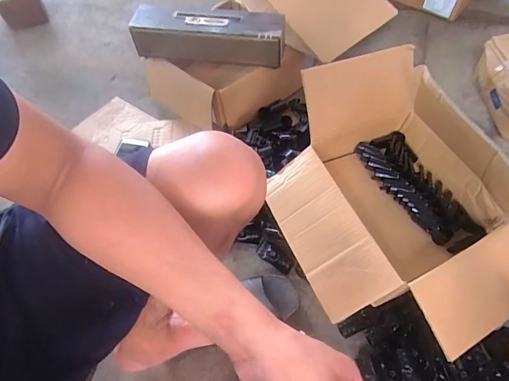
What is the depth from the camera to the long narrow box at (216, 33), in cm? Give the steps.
Opposite edges: (128, 30), (284, 39)
Actual size across the line of sight: about 40.7 cm
Apparent size = sqrt((284 - 128)^2 + (39 - 30)^2) = 156 px
Focal length: about 360 px
Depth = focal length * actual size / apparent size = 360 * 40.7 / 156 = 93.9 cm
